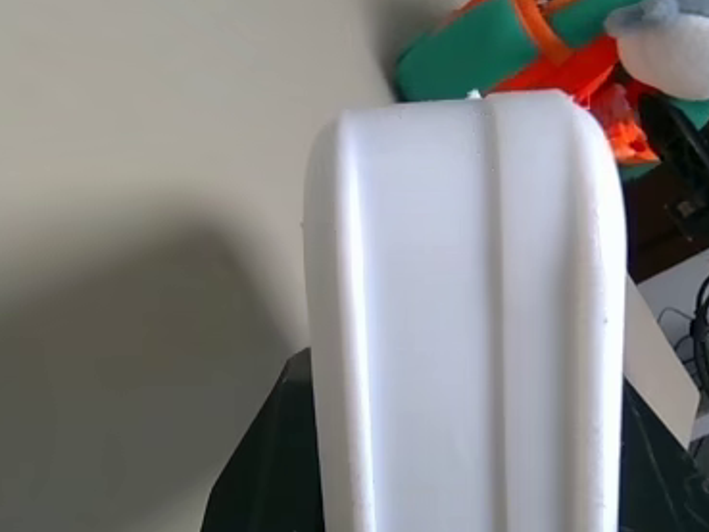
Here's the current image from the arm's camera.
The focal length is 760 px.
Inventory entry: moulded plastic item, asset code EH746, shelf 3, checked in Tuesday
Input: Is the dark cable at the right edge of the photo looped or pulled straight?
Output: The cable is looped.
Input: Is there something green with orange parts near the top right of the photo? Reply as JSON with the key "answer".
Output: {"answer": "yes"}
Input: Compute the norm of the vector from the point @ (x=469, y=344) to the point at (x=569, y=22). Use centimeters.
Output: 44.1 cm
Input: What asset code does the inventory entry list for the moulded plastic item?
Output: Asset code EH746
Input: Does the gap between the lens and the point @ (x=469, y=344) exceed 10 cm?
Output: no
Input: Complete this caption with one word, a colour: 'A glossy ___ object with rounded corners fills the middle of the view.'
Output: White
